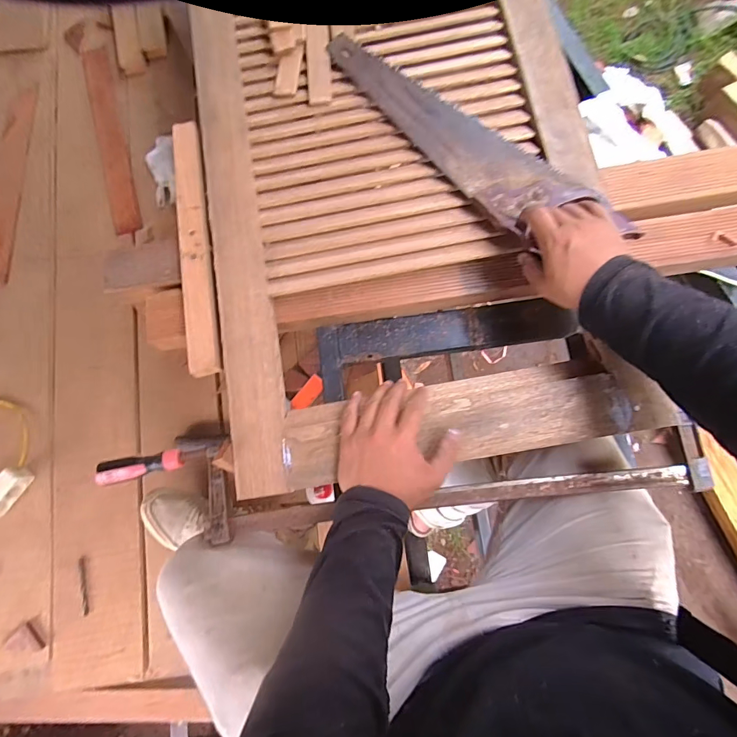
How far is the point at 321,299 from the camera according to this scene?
53.9 centimetres

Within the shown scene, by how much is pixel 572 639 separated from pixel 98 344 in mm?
1064

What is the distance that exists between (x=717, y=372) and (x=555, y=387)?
0.493ft

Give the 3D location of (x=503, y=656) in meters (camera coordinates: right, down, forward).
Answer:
(0.108, 0.230, 0.322)

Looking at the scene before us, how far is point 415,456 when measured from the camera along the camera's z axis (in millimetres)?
414

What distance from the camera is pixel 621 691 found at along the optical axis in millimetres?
280

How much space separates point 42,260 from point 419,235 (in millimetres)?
1018

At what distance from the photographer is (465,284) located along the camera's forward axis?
53.1cm

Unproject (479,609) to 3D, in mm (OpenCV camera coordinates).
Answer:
(113, 246, 412)

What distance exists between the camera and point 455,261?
0.51 meters

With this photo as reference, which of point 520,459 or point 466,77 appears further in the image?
point 466,77

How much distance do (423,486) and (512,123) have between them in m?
0.49

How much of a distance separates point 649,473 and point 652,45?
2.36m

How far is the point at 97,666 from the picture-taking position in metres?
0.84

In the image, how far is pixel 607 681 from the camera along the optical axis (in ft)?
0.94

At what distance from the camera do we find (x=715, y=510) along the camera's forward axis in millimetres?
1409

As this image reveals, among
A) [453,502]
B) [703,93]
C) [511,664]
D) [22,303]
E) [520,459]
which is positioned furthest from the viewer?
[703,93]

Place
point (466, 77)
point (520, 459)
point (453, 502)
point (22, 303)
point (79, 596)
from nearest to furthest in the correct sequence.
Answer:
point (453, 502) → point (520, 459) → point (466, 77) → point (79, 596) → point (22, 303)

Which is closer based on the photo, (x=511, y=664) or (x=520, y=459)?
(x=511, y=664)

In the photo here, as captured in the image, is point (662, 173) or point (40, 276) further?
point (40, 276)

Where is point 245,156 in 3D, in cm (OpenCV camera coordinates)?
(-16.6, -28.5, 54.2)

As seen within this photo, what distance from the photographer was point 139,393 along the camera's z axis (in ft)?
3.12

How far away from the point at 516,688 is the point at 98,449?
0.95 metres
